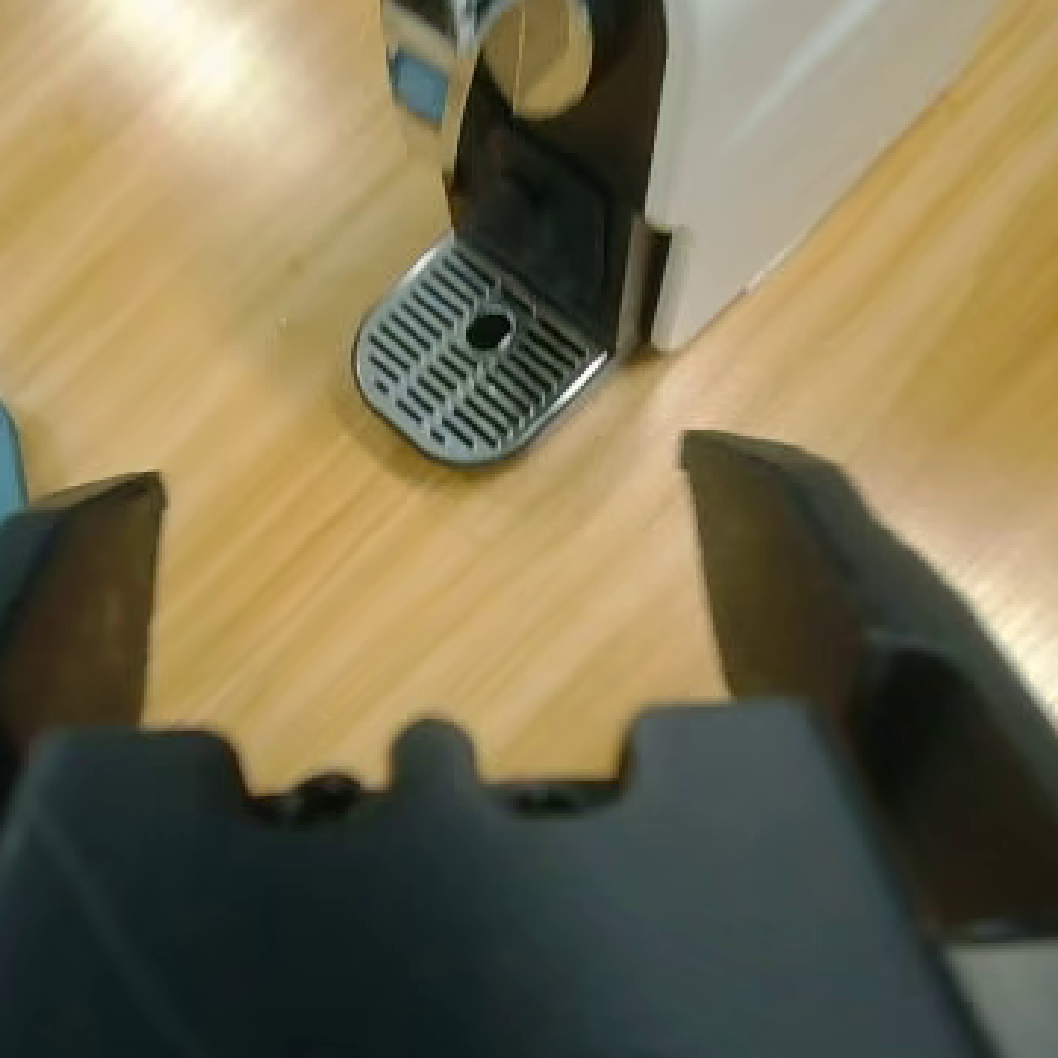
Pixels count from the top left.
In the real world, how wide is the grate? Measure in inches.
around 3.3 inches
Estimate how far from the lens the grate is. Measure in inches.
around 13.1 inches
